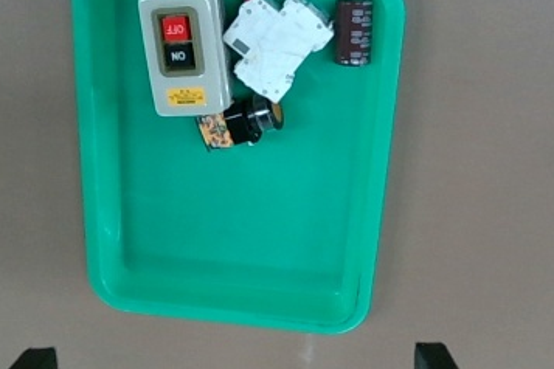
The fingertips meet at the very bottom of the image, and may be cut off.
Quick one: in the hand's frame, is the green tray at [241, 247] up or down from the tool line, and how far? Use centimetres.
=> down by 8.5
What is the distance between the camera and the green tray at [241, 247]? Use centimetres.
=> 57.1
